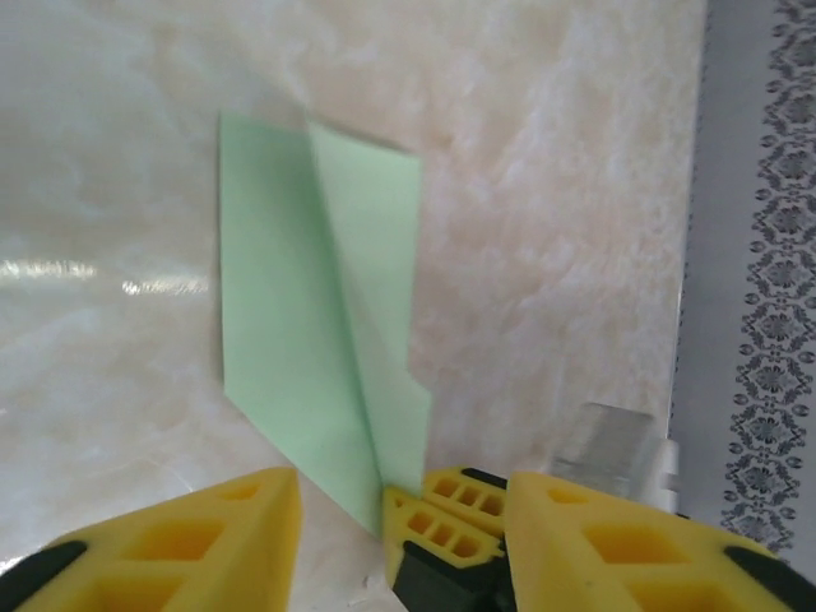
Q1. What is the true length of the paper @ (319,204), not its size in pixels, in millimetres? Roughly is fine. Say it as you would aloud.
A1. one hundred fifty-five millimetres

